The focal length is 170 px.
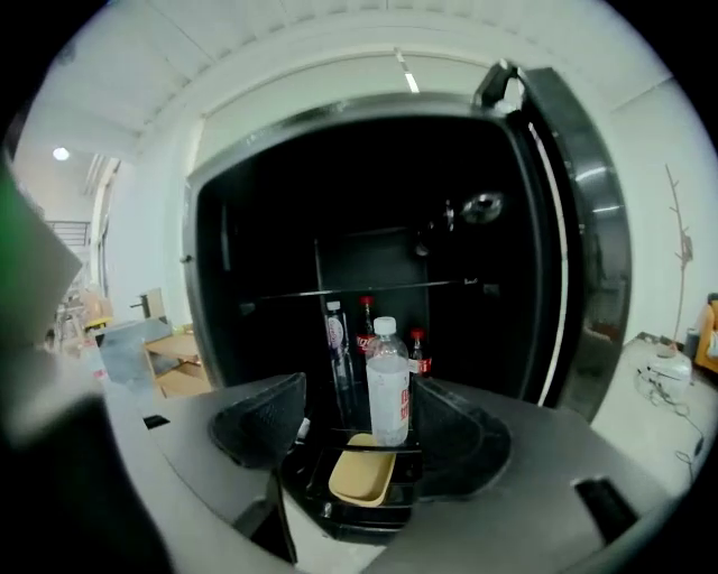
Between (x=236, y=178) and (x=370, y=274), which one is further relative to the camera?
(x=370, y=274)

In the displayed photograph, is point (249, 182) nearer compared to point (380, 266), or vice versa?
point (249, 182)

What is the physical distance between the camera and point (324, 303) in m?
0.422

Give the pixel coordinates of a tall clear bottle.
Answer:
[336,335]

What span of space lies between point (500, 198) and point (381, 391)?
27.0 cm

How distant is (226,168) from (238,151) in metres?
0.024

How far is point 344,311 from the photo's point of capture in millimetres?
422

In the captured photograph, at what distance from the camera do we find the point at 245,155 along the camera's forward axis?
118mm

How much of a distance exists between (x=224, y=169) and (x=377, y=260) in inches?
13.81

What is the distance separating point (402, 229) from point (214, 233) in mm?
376

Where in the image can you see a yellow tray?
[362,472]

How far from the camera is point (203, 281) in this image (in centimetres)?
15.0

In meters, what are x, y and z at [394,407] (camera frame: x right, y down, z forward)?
(0.052, 0.178, 0.218)

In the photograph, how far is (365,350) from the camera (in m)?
0.365

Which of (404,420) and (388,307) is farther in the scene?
(388,307)

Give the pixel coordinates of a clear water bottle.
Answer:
(386,381)

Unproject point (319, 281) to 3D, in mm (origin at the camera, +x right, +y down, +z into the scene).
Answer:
(-106, -16, 436)

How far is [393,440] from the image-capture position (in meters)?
0.226

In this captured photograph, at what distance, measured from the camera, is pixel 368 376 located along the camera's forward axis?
23.6 cm

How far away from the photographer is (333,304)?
0.407m
